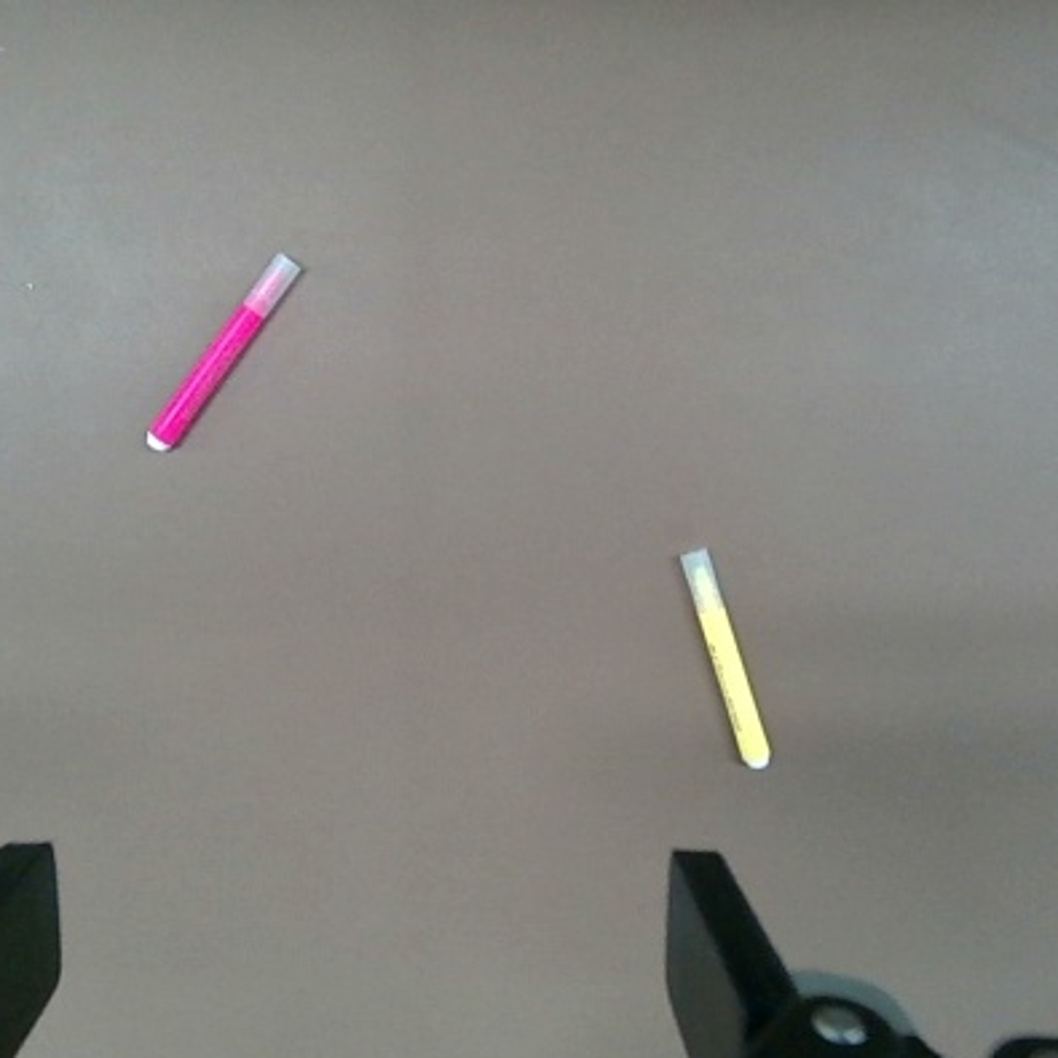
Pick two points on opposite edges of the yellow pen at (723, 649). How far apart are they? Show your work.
True size ~ 13.3 cm
Opposite edges: (694, 553), (760, 768)
Apparent size = sqrt((760 - 694)**2 + (768 - 553)**2) = 225 px
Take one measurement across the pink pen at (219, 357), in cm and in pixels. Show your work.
True size ~ 13.2 cm
Opposite edges: (155, 448), (291, 259)
Apparent size = sqrt((291 - 155)**2 + (448 - 259)**2) = 233 px
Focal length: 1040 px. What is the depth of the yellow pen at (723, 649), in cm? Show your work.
Depth = focal length * true size / apparent size = 1040 * 13.3 / 225 = 61.5 cm
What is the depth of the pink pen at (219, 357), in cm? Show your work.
Depth = focal length * true size / apparent size = 1040 * 13.2 / 233 = 58.9 cm
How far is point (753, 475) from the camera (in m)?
0.588
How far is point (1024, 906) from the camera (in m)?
0.606
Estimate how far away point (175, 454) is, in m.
0.601
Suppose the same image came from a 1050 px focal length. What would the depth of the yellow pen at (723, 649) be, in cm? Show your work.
Depth = focal length * true size / apparent size = 1050 * 13.3 / 225 = 62.1 cm
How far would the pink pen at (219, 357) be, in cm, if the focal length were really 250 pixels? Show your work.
Depth = focal length * true size / apparent size = 250 * 13.2 / 233 = 14.2 cm
